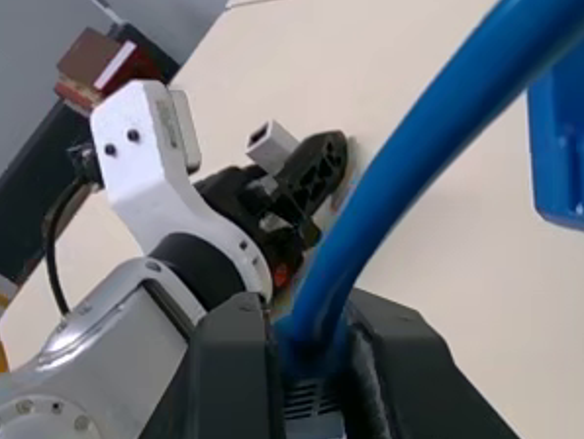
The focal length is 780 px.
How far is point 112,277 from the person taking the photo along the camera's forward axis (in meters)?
0.29

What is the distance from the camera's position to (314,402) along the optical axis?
0.289 ft

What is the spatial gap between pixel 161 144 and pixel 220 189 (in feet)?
0.13

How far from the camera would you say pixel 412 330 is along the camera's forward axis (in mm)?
81

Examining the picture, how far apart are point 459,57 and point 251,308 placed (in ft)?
0.12

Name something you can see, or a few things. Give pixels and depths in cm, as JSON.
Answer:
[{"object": "coupler", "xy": [275, 142], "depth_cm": 42.4}]

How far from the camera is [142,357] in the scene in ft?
0.91

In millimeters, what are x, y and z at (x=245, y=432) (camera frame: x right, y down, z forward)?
(-4, 18, 65)

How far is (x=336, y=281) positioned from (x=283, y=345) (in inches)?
0.51

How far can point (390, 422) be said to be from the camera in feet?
0.23

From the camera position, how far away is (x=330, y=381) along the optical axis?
0.283 feet

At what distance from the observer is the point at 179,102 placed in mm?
346

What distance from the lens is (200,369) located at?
0.07 m

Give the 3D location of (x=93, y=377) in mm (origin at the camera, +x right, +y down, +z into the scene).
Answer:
(-70, 56, 265)
